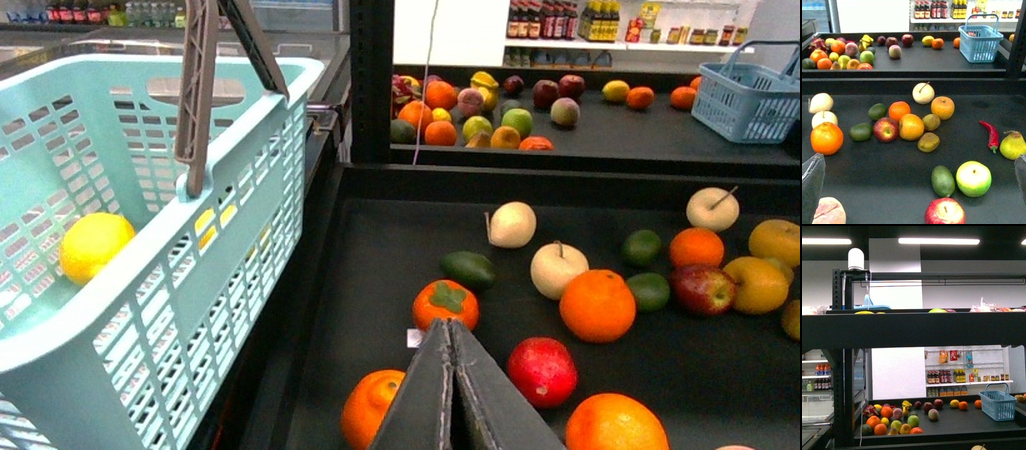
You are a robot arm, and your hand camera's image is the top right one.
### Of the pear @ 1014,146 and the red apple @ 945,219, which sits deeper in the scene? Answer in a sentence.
The pear is the more distant one.

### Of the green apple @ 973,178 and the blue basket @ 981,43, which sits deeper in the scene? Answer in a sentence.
The blue basket is the more distant one.

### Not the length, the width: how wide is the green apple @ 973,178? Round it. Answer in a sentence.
It measures about 3 inches.

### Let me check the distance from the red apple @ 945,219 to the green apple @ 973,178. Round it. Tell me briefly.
Close to 6 inches.

